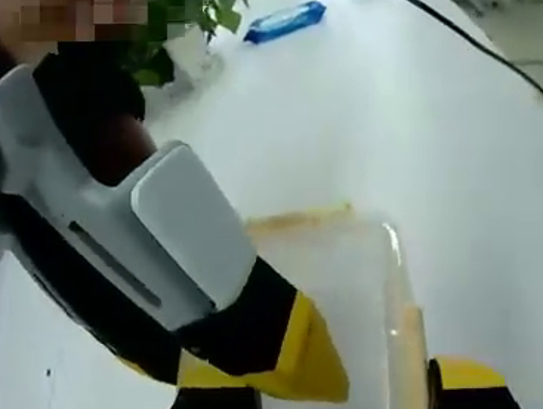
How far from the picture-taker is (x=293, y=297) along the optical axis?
8.3cm

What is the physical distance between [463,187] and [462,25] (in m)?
0.35

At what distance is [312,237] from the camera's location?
0.809 feet

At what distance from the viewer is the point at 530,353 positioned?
0.402 ft

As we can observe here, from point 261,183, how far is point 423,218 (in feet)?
0.53

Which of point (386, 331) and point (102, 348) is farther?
point (102, 348)

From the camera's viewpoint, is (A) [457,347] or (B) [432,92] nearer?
(A) [457,347]

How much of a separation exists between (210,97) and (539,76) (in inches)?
69.29

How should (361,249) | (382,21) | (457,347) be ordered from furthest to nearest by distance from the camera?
(382,21) > (361,249) > (457,347)

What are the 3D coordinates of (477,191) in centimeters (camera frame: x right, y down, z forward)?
(15.8, -1.1, 20.5)

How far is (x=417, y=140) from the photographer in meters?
0.26

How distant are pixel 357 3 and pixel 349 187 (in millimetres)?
563

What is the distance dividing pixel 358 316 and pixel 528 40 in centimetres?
234.1

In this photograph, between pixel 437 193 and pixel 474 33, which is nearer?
pixel 437 193

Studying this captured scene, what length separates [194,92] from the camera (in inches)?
22.49

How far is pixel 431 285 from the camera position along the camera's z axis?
18.2 cm

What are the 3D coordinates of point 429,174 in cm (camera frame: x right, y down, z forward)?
(13.0, -2.6, 23.5)

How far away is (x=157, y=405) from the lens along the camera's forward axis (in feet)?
0.69

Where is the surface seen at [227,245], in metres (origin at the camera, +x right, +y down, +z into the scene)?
(-0.009, 0.008, 0.064)

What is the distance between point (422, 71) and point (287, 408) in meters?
0.38

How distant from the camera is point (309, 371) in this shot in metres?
0.08

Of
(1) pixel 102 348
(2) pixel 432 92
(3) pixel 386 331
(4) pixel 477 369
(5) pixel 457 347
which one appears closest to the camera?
(4) pixel 477 369

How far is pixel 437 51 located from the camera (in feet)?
1.14
